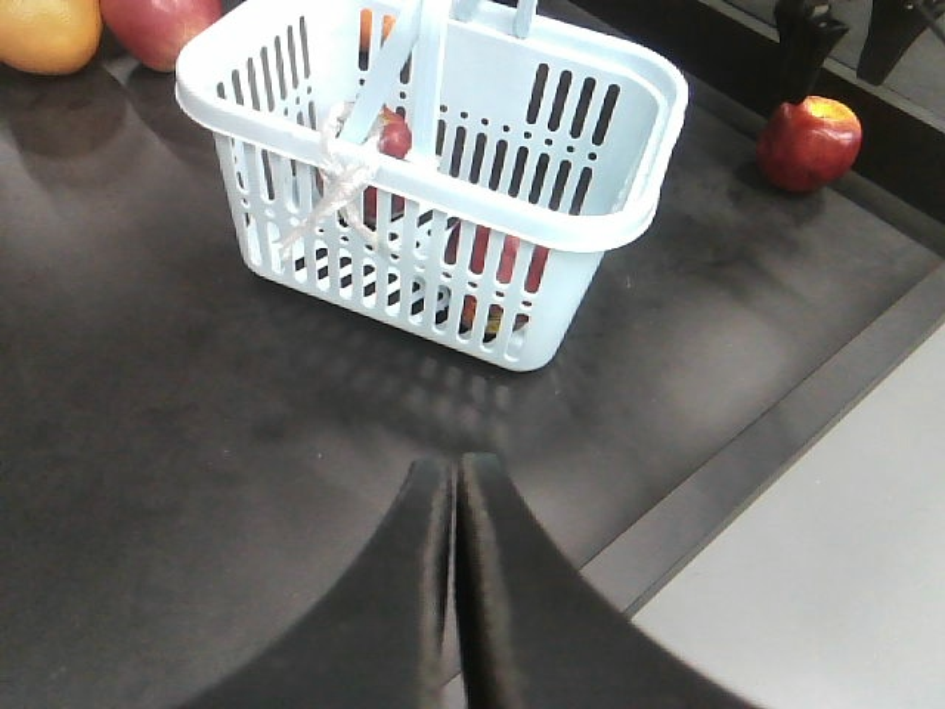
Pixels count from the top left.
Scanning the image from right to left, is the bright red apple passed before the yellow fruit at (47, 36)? yes
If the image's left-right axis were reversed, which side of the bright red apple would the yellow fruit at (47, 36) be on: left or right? right
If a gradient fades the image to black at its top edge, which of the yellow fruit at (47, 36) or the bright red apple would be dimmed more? the yellow fruit
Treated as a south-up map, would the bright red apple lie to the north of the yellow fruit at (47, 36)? yes
